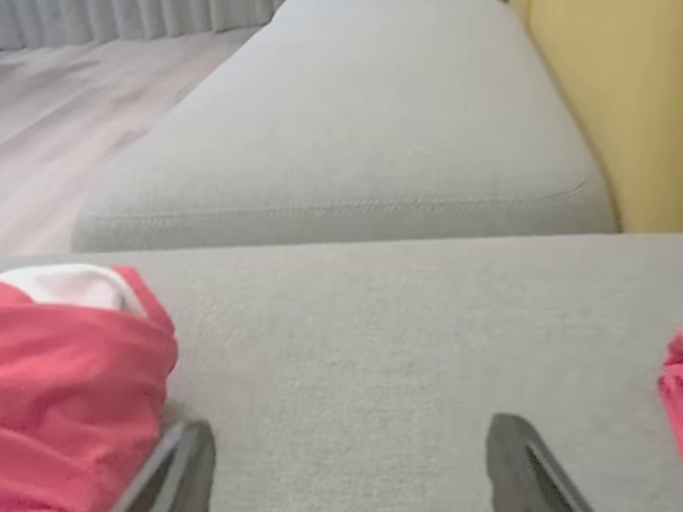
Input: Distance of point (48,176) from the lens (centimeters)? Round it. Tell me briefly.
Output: Point (48,176) lies at roughly 194 cm from the camera.
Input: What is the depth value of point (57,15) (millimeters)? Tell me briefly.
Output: Point (57,15) sits 3962 mm from the camera.
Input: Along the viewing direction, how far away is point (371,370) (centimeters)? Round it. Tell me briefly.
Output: Measured from the camera, point (371,370) is 33 cm away.
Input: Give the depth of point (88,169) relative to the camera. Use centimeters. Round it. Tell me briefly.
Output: The distance between the lens and point (88,169) is 197 cm.
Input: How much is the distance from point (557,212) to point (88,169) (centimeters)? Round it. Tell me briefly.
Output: The distance separating point (557,212) and point (88,169) is roughly 162 cm.
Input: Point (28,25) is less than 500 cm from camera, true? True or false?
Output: True.
